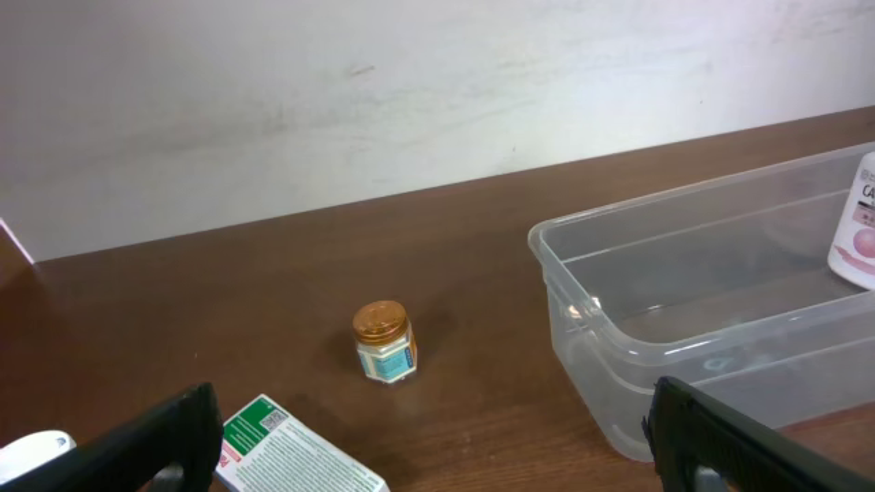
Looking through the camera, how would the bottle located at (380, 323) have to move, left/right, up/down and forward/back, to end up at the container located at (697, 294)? Right: 9.8in, then up: 0.6in, then forward: 1.7in.
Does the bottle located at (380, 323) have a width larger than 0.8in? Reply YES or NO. YES.
